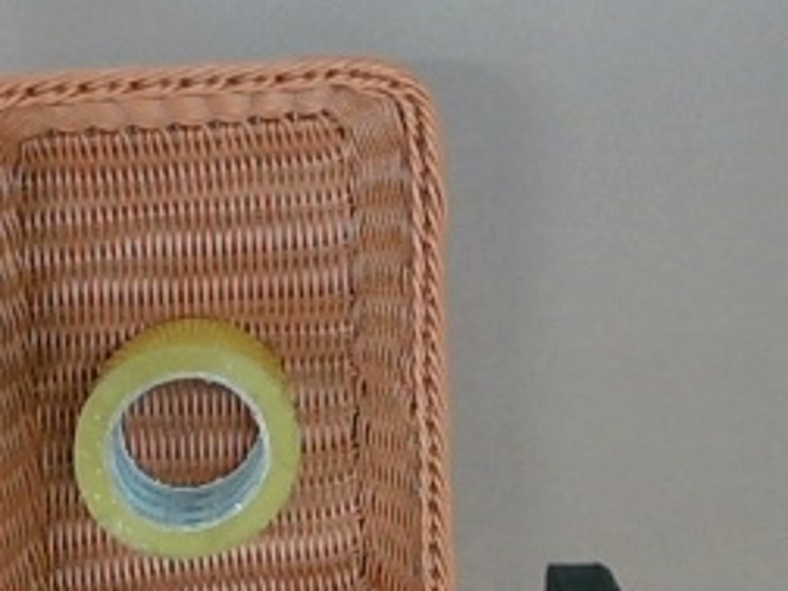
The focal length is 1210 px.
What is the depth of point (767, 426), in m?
0.650
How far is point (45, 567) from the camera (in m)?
0.642
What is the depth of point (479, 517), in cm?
65.5
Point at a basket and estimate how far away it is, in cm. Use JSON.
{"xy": [267, 198], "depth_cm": 62.2}
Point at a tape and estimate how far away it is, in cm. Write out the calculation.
Position in the image: (176, 520)
Edge pixels: (187, 320), (187, 558)
Apparent size = 558 - 320 = 238 px
Actual size ≈ 12.0 cm
Distance = focal length × actual size / apparent size = 1210 × 12.0 / 238 = 61.0 cm
